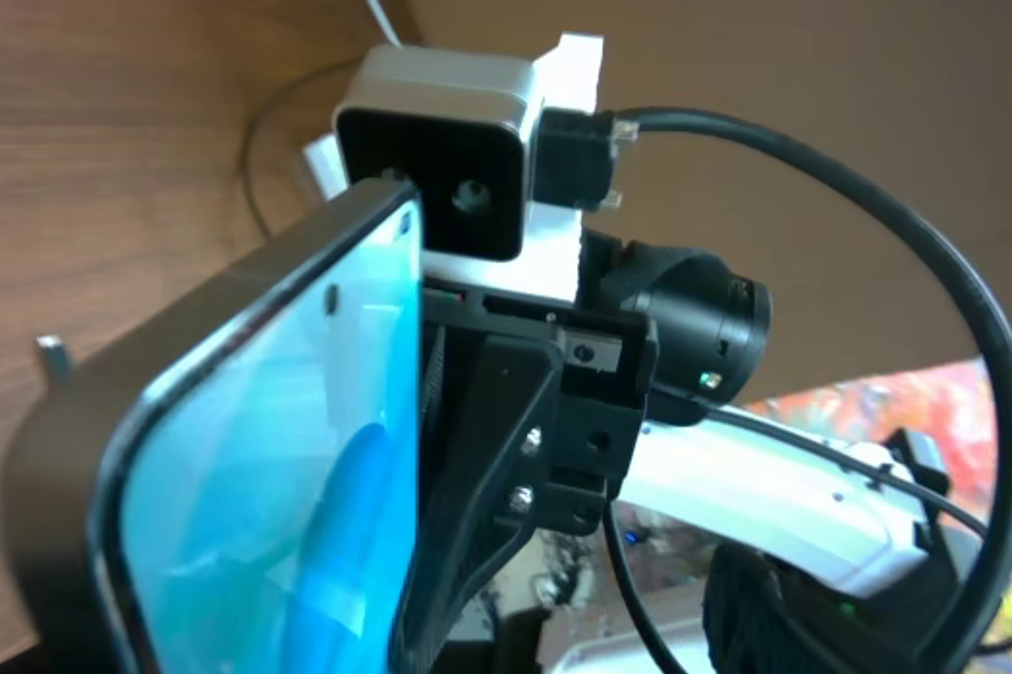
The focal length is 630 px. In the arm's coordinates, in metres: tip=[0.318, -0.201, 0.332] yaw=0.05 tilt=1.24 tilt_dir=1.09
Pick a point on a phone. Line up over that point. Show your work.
Phone: pixel (234, 418)
Going straight down, the gripper lands at: (387, 579)
Offset right in the picture ≈ -0.053 m
Offset up in the picture ≈ 0.005 m
Picture right, in the arm's axes = (cos(yaw), sin(yaw)) = (cos(0.05), sin(0.05)) = (0.999, 0.050)
Picture up, in the arm's axes = (-sin(yaw), cos(yaw)) = (-0.050, 0.999)
Move = offset right × picture right + offset up × picture up = -0.053 × (0.999, 0.050) + 0.005 × (-0.050, 0.999) = (-0.053, 0.002) m
Goal = tip + move = (0.318, -0.201) + (-0.053, 0.002) = (0.265, -0.199) m
Length of the move = √((-0.053)² + 0.002²) = 0.053 m
Lined up before the move (within 0.02 m)? 0.053 ≥ 0.02, so no
